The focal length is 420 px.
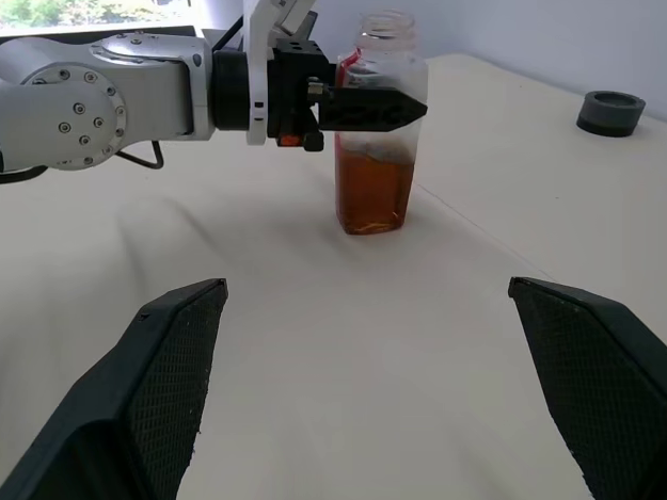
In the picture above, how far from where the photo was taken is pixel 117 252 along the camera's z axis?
1.095 ft

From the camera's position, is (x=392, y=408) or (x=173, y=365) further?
(x=392, y=408)

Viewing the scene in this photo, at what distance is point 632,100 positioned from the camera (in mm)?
527

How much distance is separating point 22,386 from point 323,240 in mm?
223

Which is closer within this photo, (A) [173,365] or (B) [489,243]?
(A) [173,365]

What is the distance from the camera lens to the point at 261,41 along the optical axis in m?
0.239

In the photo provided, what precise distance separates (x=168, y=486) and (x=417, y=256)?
28.7 centimetres

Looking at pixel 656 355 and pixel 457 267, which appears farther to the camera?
pixel 457 267

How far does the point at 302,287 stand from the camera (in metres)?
0.306

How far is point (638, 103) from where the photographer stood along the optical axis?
0.513 metres

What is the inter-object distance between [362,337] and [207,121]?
0.553 feet

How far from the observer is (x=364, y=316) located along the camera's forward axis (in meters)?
0.284

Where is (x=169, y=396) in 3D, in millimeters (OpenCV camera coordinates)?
(-27, 24, 68)

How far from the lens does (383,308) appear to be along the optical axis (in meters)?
0.290

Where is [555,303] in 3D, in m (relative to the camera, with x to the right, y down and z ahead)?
(0.045, 0.011, 0.084)

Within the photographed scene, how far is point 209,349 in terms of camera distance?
9.0 cm

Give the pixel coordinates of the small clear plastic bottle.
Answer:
[375,187]

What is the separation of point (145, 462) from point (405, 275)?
27.0cm
